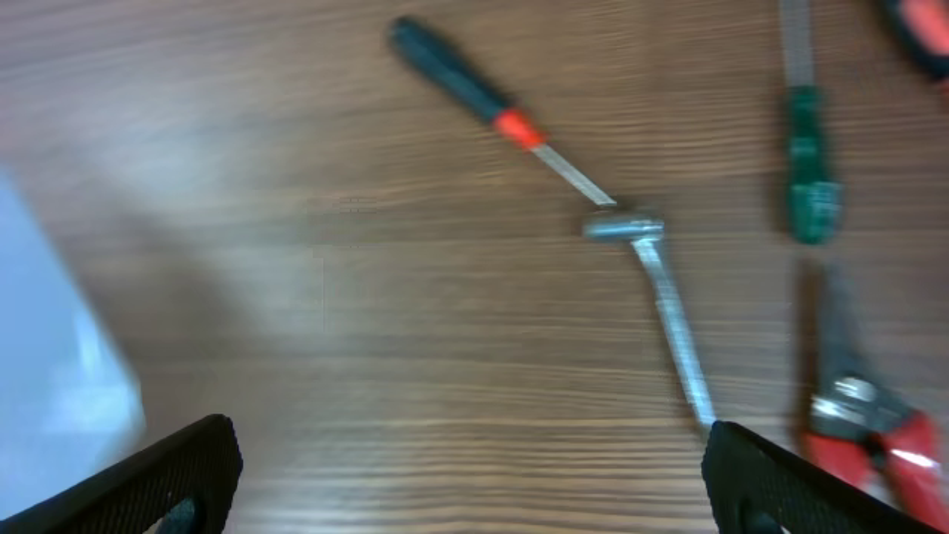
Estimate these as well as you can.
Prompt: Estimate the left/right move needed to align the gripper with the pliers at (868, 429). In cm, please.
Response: Right by 18.1 cm

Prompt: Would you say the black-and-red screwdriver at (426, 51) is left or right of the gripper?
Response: Left

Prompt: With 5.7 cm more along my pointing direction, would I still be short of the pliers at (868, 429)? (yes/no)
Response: Yes

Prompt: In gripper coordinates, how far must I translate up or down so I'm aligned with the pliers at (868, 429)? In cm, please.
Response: Down by 8.7 cm

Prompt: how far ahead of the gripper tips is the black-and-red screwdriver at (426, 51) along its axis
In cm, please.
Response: ~19.3 cm

